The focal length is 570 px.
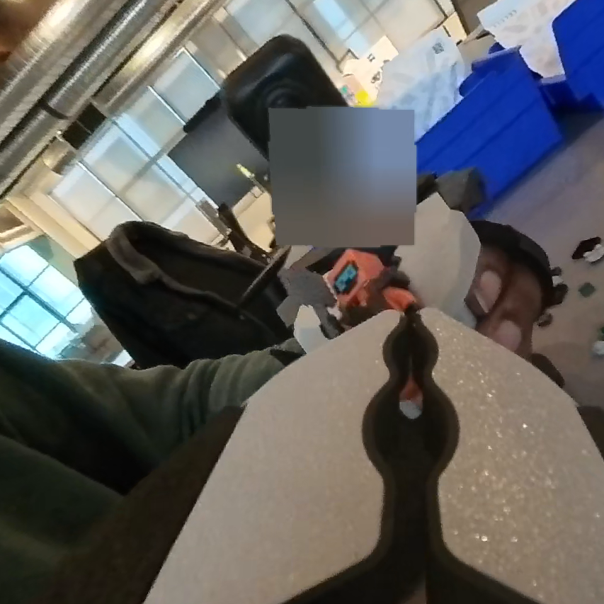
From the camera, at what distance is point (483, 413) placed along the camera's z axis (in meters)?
0.088

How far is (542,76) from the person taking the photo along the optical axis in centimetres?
64.0

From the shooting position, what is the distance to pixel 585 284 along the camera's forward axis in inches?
12.80

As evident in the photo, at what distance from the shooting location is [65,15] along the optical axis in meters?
5.149

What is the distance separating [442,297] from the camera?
0.155m
